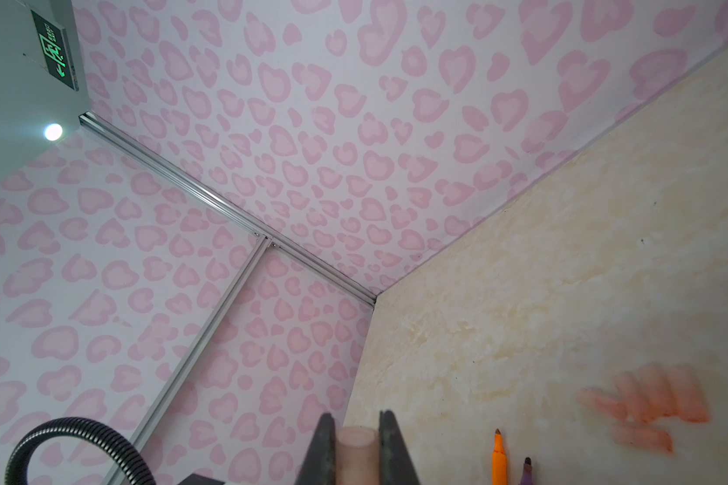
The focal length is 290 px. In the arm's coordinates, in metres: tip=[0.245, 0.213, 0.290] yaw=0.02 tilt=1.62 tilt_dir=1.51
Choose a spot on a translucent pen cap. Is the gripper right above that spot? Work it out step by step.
Translucent pen cap: at (357, 467)
Going straight down, the gripper lands: below the picture
Error right in the picture ≈ 0.003 m
Error up in the picture ≈ -0.013 m (measured in the arm's xy plane; from this camera angle, the point appears above the landing spot)
Picture right, in the arm's axes = (cos(yaw), sin(yaw)) = (cos(0.02), sin(0.02)) = (1.000, 0.020)
Picture up, in the arm's axes = (-sin(yaw), cos(yaw)) = (-0.020, 1.000)
Move = error right × picture right + error up × picture up = 0.003 × (1.000, 0.020) + (-0.013) × (-0.020, 1.000) = (0.003, -0.013) m
New position = tip + move = (0.245, 0.213) + (0.003, -0.013) = (0.248, 0.200) m
Length of the move = √(0.003² + (-0.013)²) = 0.013 m
Lined up (within 0.02 m)? 0.013 < 0.02, so yes
